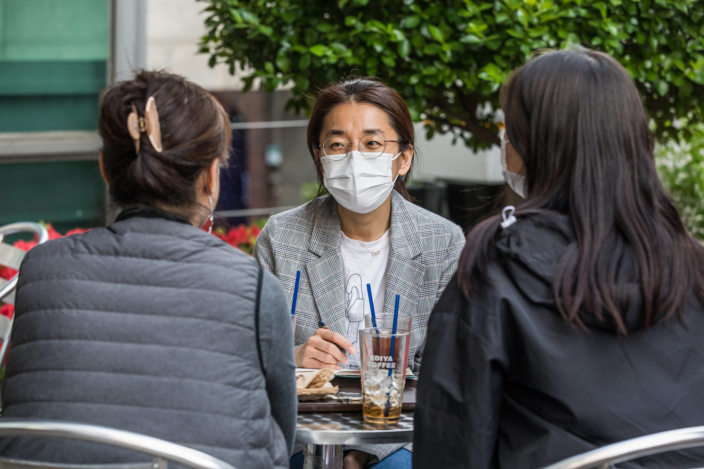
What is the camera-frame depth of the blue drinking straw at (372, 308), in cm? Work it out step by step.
Opposite edges: (368, 283), (375, 327)
Physical size across the view ≈ 7.5 cm
Size in the image = sqrt((375 - 368)^2 + (327 - 283)^2) = 45 px
Focal length ≈ 2850 px
Distance from the camera = focal length * physical size / size in the image = 2850 * 7.5 / 45 = 475.0 cm
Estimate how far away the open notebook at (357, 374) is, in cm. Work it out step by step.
Opposite edges: (295, 369), (413, 373)
Physical size across the view ≈ 19.2 cm
Size in the image = sqrt((413 - 295)^2 + (373 - 369)^2) = 118 px
Distance from the camera = focal length * physical size / size in the image = 2850 * 19.2 / 118 = 463.7 cm
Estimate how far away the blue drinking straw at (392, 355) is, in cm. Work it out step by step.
Opposite edges: (397, 294), (386, 417)
Physical size across the view ≈ 19.2 cm
Size in the image = sqrt((397 - 386)^2 + (417 - 294)^2) = 123 px
Distance from the camera = focal length * physical size / size in the image = 2850 * 19.2 / 123 = 444.9 cm
